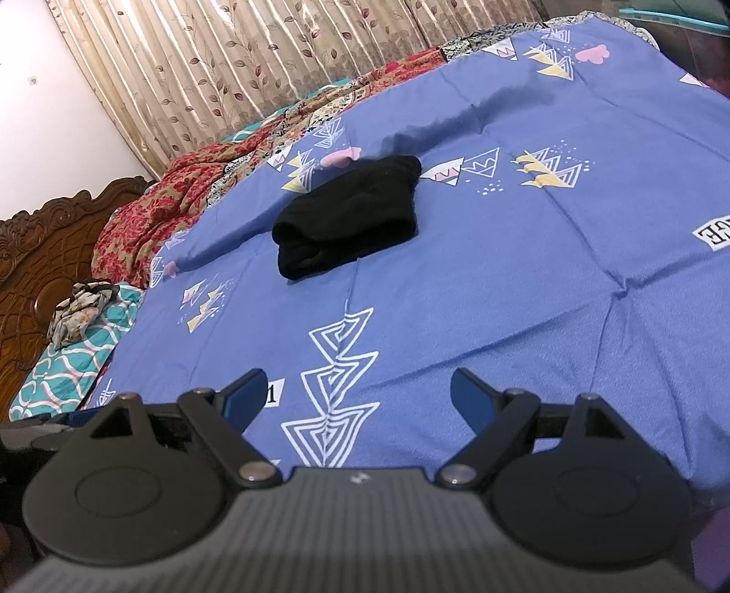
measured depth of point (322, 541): 4.0 centimetres.
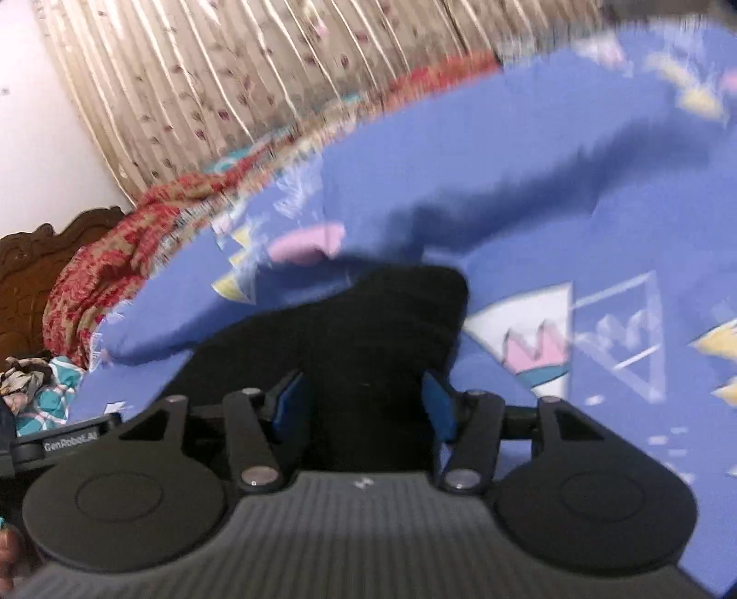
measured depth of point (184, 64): 94.0 centimetres.
